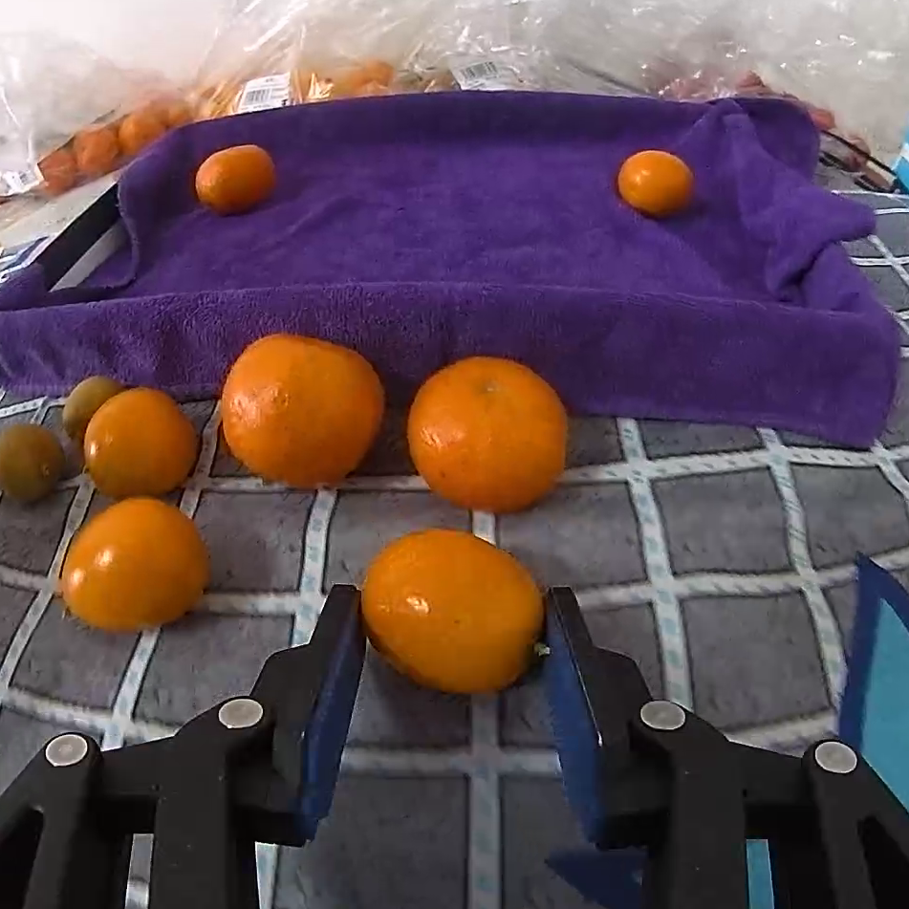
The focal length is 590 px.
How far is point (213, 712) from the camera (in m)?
0.074
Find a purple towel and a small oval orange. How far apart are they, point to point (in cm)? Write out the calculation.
Purple towel: at (468, 251), depth ≈ 22.2 cm
Small oval orange: at (453, 609), depth ≈ 10.3 cm
Offset across the image ≈ 10.7 cm
Depth offset = 22.2 − 10.3 = 11.9 cm
Total distance = √(offset across the image² + depth offset²) = √(10.7² + 11.9²) = 16.0 cm
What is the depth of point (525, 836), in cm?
9.4
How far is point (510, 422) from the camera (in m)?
0.135
